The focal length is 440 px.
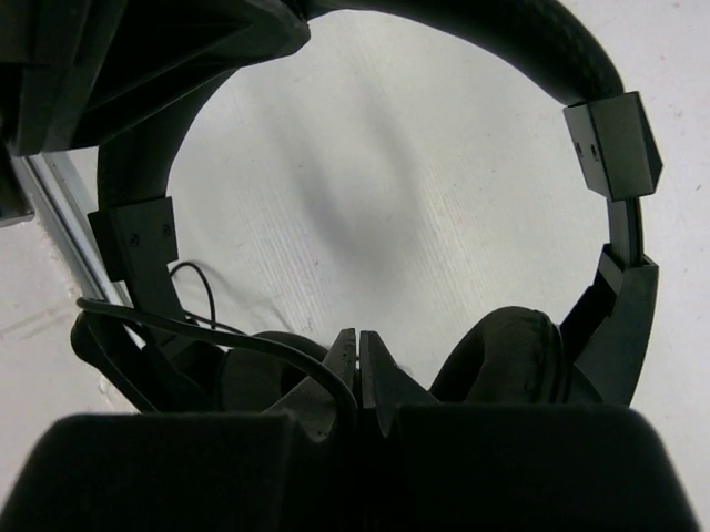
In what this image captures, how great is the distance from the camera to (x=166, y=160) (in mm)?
154

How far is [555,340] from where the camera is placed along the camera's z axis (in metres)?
0.14

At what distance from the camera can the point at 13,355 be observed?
1.178 feet

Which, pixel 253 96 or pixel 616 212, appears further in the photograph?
pixel 253 96

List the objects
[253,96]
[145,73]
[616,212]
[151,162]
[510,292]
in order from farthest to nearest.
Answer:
[510,292] → [253,96] → [151,162] → [616,212] → [145,73]

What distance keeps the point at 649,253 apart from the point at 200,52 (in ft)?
1.21

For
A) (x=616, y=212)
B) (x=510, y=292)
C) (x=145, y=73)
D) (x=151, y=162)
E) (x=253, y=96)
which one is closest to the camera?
(x=145, y=73)

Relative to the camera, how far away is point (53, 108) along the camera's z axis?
74 millimetres

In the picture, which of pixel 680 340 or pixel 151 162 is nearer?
pixel 151 162

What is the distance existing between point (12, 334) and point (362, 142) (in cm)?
32.5

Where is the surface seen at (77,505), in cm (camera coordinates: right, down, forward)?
(-2.0, 1.6, 3.0)

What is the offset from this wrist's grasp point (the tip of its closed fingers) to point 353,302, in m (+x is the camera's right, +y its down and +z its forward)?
(-0.004, 0.004, 0.207)

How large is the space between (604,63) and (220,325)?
32.5 centimetres

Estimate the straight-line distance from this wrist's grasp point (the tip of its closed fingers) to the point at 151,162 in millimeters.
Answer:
92

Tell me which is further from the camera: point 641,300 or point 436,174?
point 436,174

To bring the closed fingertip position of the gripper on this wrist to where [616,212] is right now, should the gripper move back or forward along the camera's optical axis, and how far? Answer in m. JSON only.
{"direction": "back", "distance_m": 0.035}

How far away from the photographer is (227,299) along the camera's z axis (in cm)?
35.5

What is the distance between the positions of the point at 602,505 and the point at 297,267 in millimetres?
326

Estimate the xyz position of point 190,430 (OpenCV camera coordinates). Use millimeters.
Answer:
(-13, 12, 33)

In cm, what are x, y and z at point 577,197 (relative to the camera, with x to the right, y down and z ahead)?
(16.9, -5.5, 33.8)

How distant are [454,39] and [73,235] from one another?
328 mm

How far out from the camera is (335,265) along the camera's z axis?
13.72 inches

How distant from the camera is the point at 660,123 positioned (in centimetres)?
32.6

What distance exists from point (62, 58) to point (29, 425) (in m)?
0.43

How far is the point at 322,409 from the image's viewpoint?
0.262ft

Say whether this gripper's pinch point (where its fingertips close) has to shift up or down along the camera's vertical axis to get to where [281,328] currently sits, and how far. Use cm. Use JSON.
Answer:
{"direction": "down", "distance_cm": 2.6}

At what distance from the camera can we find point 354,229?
13.48 inches
